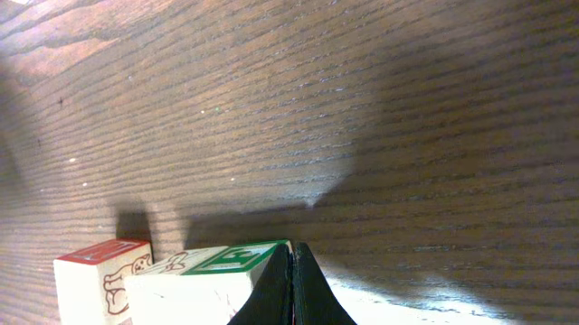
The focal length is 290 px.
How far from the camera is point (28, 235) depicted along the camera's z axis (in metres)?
0.203

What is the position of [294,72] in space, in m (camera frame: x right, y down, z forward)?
(0.003, -0.031, 0.103)

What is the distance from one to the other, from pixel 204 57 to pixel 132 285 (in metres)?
0.092

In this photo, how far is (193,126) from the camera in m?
0.126

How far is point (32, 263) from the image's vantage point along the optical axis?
0.669ft

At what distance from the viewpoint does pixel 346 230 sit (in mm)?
100

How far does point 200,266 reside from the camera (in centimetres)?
10.1

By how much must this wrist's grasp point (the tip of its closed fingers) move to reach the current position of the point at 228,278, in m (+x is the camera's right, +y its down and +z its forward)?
(-0.017, 0.000, -0.009)

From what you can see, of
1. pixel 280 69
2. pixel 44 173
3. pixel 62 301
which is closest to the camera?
pixel 280 69

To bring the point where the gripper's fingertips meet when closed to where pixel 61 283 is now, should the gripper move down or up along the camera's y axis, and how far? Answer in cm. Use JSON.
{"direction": "down", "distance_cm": 2.0}

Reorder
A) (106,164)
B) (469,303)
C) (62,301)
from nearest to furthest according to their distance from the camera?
1. (469,303)
2. (62,301)
3. (106,164)

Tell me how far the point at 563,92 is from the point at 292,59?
0.076m

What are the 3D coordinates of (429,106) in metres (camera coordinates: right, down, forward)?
(0.041, -0.016, 0.085)

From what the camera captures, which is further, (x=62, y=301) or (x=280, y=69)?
(x=62, y=301)

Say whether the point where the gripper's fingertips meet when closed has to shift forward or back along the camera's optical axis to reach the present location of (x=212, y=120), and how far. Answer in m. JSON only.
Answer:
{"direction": "forward", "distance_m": 0.027}

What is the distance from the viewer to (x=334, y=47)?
0.096 m

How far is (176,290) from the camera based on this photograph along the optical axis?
0.310ft

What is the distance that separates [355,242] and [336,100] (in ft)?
0.157

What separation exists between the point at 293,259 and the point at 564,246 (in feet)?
0.231

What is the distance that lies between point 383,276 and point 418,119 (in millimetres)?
51

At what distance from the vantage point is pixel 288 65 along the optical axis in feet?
0.341

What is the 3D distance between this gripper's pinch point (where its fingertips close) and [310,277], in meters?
0.027

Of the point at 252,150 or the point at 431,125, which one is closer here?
the point at 431,125

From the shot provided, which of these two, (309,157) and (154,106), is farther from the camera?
(154,106)

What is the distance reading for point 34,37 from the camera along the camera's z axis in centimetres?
17.7

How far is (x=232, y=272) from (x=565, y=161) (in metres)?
0.093

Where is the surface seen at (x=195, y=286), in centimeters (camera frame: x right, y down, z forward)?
(-2.8, 3.9, 9.1)
